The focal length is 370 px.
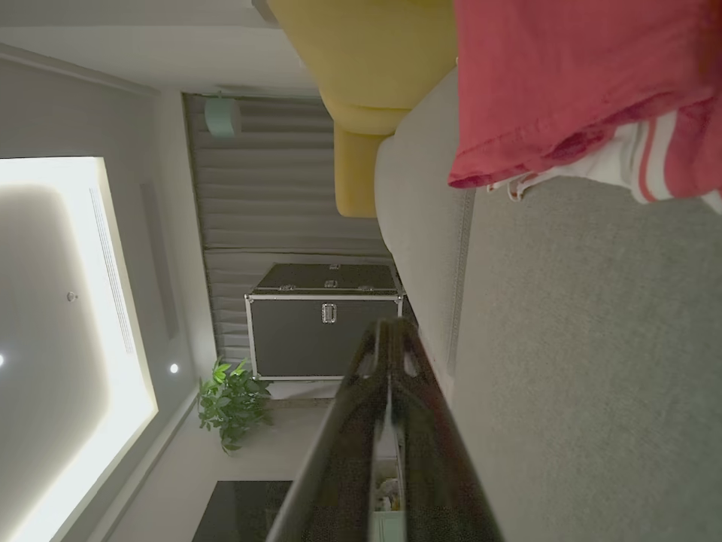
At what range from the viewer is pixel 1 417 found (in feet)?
7.051

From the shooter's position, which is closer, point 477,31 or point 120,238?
point 477,31

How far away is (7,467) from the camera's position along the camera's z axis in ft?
7.021

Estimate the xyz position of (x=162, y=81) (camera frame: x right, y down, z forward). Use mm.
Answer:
(-1503, -1430, 2988)

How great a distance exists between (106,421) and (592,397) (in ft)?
12.428

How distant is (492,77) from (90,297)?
348.2 cm

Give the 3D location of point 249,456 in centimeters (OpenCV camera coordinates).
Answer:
(-97.6, 162.0, 317.4)

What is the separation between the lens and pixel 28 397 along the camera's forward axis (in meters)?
2.338

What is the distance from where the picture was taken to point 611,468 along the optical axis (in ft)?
0.486

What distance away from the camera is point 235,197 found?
12.182 ft

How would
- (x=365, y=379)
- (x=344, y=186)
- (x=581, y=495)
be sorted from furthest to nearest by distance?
(x=344, y=186)
(x=581, y=495)
(x=365, y=379)

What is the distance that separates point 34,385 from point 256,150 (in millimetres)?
2468

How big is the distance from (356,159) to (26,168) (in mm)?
1987

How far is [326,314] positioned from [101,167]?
1933 millimetres

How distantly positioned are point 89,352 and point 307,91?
8.739 feet

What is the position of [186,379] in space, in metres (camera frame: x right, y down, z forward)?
(-1.907, 1.188, 4.101)

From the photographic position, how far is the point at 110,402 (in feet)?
10.069

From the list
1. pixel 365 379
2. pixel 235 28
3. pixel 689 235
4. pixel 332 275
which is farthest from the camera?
pixel 332 275

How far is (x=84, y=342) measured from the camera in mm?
2837

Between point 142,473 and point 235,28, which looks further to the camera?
point 142,473

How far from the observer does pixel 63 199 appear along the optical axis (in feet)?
8.652

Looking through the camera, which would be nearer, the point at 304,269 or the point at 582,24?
the point at 582,24

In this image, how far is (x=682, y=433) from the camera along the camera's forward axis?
11.8 centimetres
